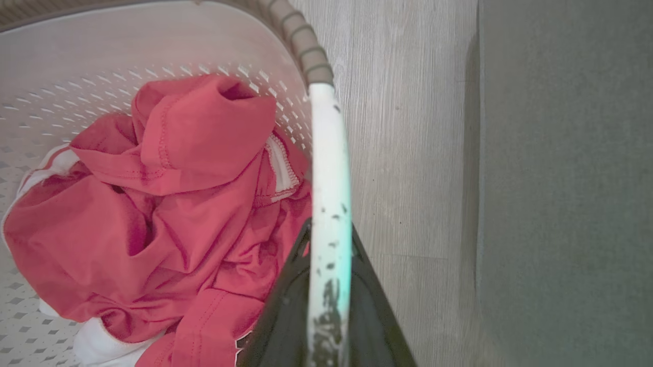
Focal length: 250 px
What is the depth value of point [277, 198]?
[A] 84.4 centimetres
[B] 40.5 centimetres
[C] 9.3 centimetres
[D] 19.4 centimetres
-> D
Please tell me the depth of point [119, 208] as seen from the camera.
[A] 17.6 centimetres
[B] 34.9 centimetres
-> A
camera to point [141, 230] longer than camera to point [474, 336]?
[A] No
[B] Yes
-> A
